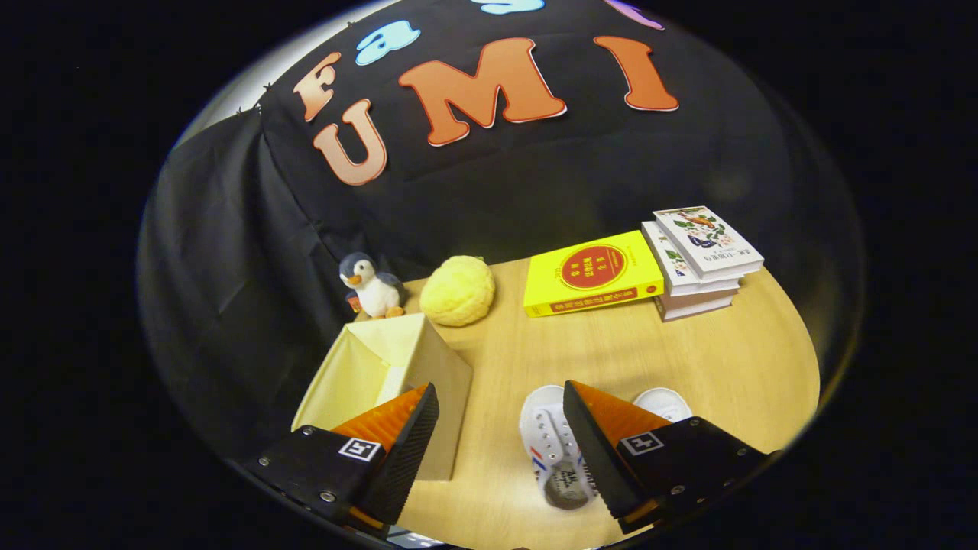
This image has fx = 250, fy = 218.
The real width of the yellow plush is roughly 14.7 cm.
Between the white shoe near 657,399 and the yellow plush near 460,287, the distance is 39.7 cm.
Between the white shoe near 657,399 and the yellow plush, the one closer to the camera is the white shoe.
